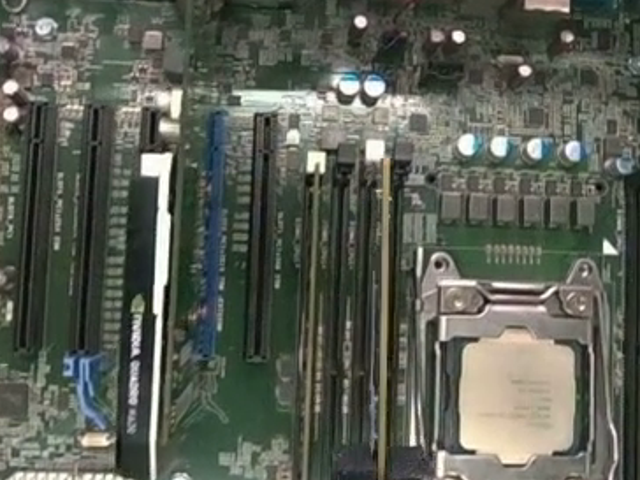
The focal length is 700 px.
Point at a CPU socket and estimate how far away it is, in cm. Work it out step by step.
Position in the image: (510, 366)
Edge pixels: (421, 380), (611, 390)
Span in pixels = √((611 - 421)² + (390 - 380)²) = 190 px
Real span ≈ 7.2 cm
Depth = focal length × real span / span in pixels = 700 × 7.2 / 190 = 26.5 cm
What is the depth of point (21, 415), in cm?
24.7
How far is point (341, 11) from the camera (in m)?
0.267
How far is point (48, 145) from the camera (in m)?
0.254
